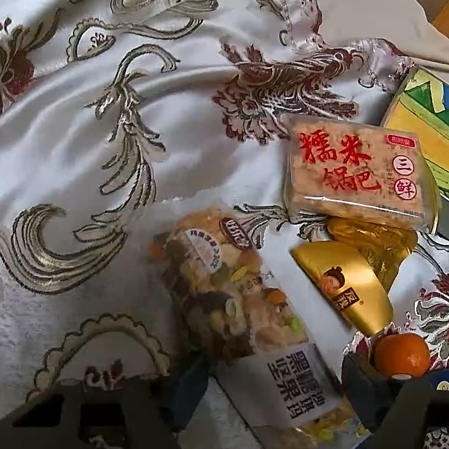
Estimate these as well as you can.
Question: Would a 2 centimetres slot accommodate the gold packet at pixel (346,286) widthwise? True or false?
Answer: False.

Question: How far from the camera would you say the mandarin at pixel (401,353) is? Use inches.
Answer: 7.7 inches.

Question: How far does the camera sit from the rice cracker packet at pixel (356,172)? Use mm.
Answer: 233 millimetres.

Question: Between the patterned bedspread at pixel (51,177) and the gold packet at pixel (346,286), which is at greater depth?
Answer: The gold packet.

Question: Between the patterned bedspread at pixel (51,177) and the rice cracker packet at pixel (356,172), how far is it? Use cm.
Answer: 18.6 centimetres.

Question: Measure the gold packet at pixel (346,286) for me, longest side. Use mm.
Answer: 62 millimetres.

